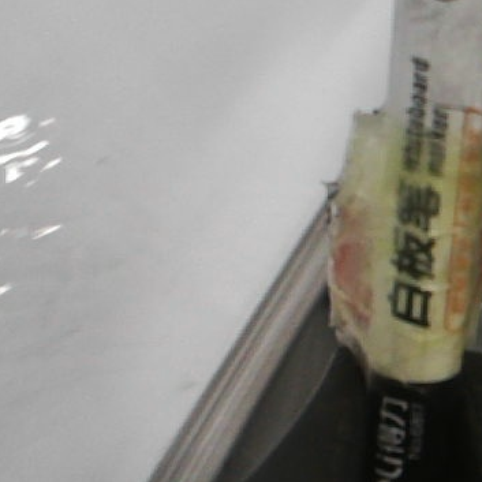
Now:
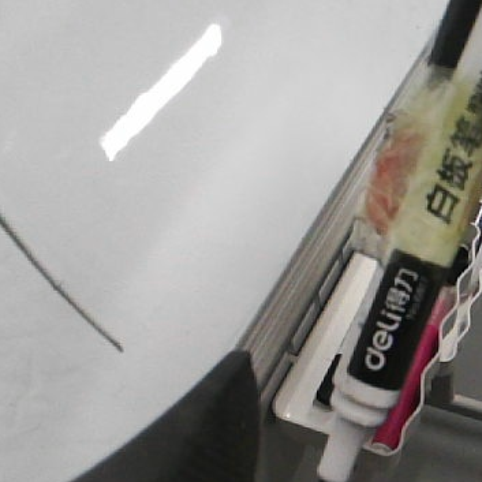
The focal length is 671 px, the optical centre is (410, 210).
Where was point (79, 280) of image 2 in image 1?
[122, 160]
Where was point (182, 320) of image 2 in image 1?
[241, 209]
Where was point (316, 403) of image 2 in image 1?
hidden
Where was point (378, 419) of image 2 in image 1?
moved
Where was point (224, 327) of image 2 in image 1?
[288, 218]
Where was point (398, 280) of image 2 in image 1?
moved
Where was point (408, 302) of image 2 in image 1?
moved
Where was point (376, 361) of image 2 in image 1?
moved
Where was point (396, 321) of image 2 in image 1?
moved
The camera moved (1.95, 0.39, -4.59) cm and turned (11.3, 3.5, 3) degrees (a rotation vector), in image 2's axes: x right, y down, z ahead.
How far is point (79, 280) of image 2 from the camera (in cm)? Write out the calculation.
Match in image 1: (122, 160)
Lens distortion: small
Without the rotation = (122, 160) rotated by (-11.3, -3.5, -3) degrees = (71, 310)
Shift in y = 310 - 280 = 30 px
Pixels from centre = 310 - 210 = 100 px
Depth = (focal length · move down - pixels from centre · move ahead) / shift = (671 · 0.39 - 100 · (-4.59)) / 30 = (261.69 - (-459)) / 30 = 720.69 / 30 = 24.0 cm
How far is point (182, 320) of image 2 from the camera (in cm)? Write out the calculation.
Match in image 1: (241, 209)
Lens distortion: small
Without the rotation = (241, 209) rotated by (-11.3, -3.5, -3) degrees = (196, 355)
Shift in y = 355 - 320 = 35 px
Pixels from centre = 355 - 210 = 145 px
Depth = (focal length · move down - pixels from centre · move ahead) / shift = (671 · 0.39 - 145 · (-4.59)) / 35 = (261.69 - (-665.55)) / 35 = 927.24 / 35 = 26.5 cm
